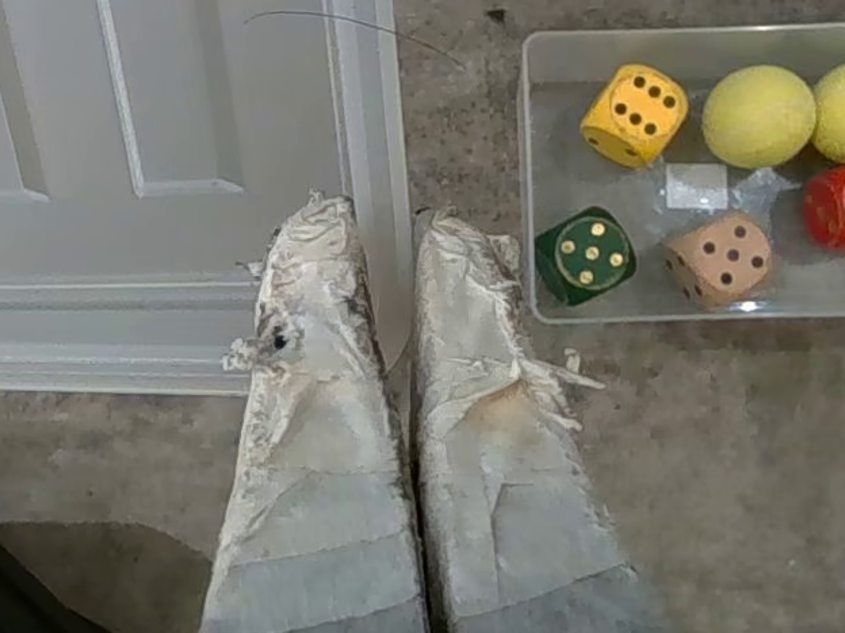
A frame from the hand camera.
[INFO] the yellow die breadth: 5.3 centimetres.
